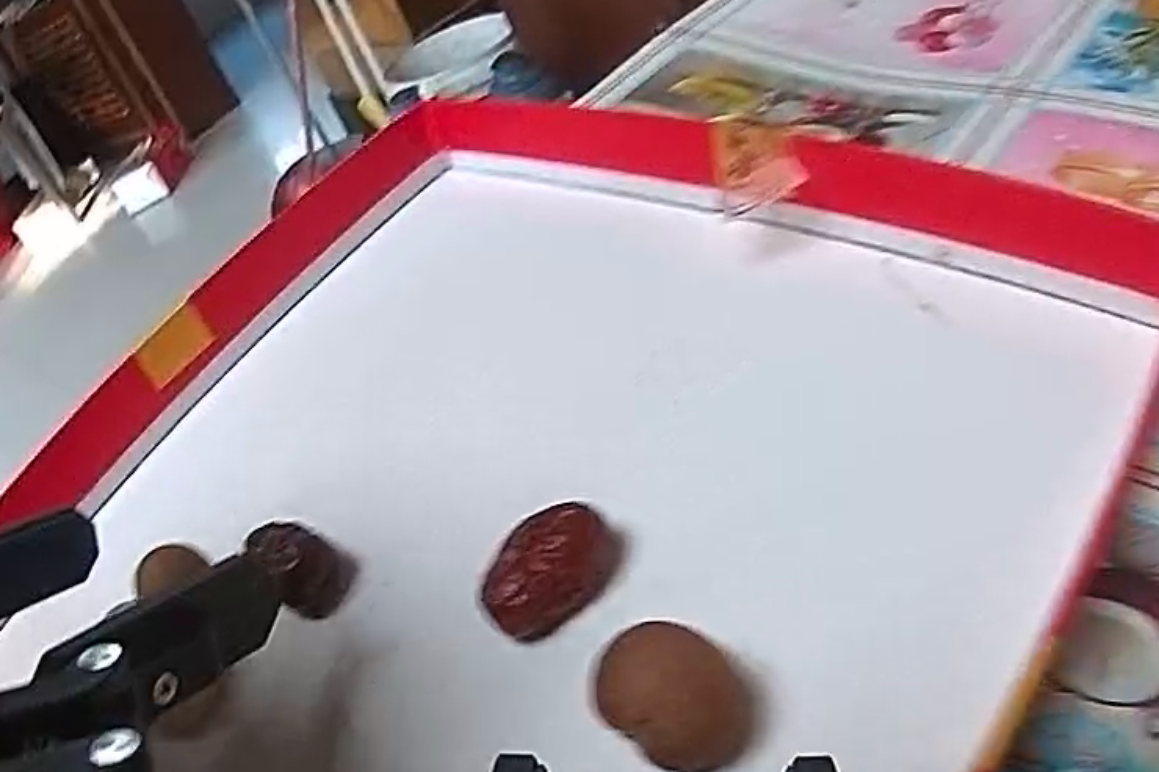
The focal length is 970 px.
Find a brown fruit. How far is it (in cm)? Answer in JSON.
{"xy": [671, 692], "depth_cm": 15.4}
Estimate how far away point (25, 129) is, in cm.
277.5
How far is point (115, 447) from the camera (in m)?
0.264
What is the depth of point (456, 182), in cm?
32.0
